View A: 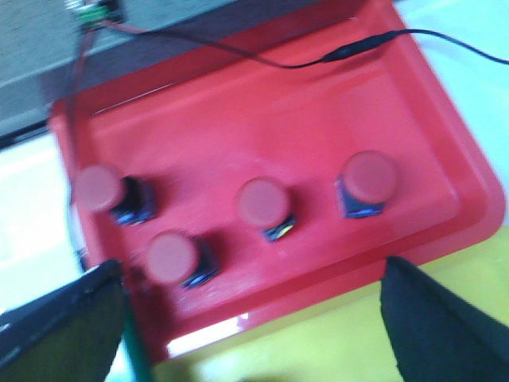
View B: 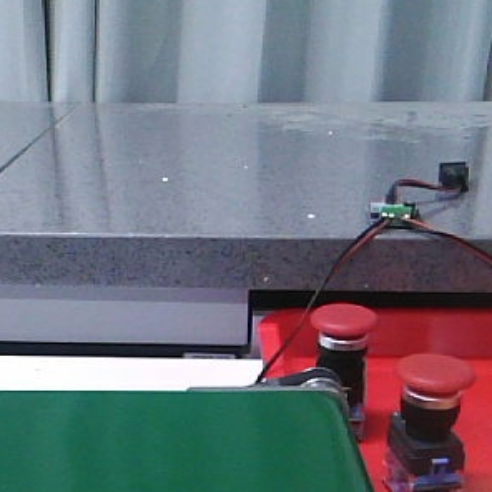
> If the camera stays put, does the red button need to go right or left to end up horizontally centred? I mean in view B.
left
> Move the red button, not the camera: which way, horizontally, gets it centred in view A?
left
